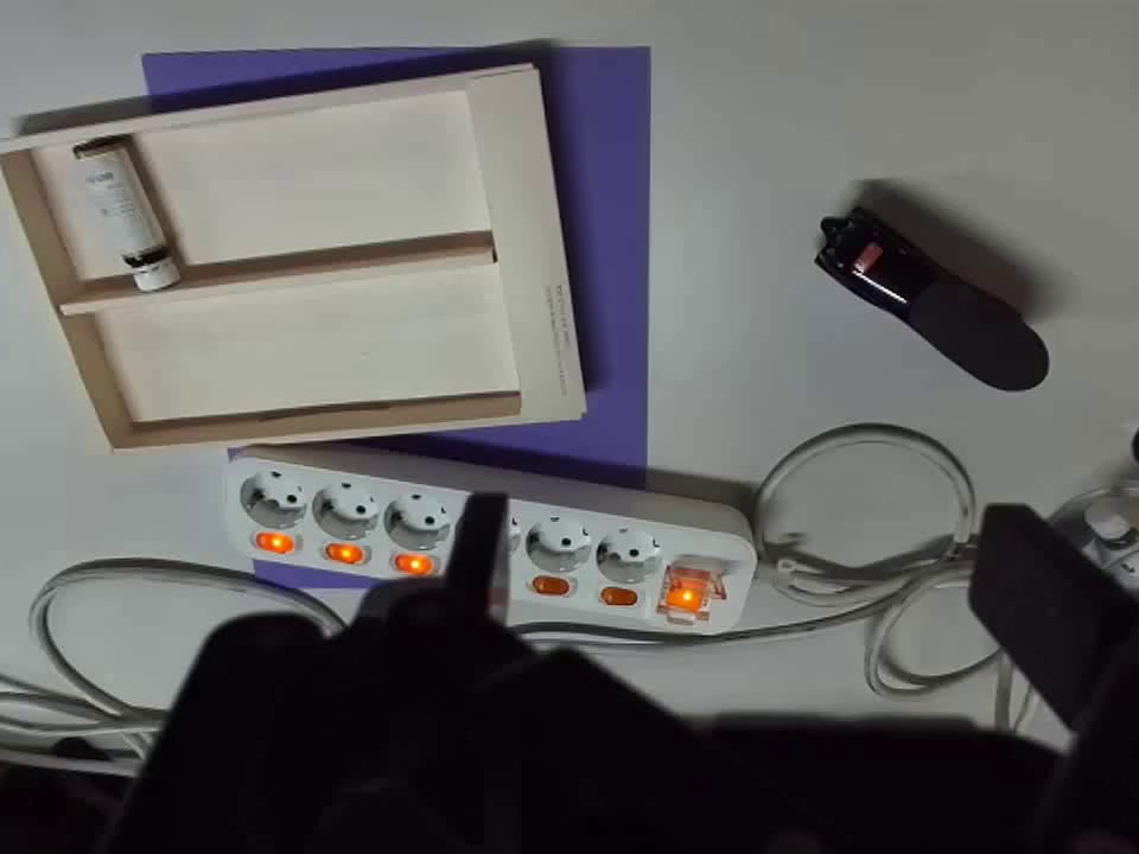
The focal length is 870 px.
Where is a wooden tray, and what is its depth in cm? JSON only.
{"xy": [532, 236], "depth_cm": 45.3}
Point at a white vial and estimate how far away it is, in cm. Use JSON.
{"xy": [120, 209], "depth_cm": 44.1}
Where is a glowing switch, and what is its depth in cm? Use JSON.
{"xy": [686, 594], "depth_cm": 52.3}
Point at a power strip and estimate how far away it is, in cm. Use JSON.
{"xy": [592, 568], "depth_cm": 51.8}
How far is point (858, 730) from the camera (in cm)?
59.4
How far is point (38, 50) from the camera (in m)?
0.43
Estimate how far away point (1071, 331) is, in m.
0.48
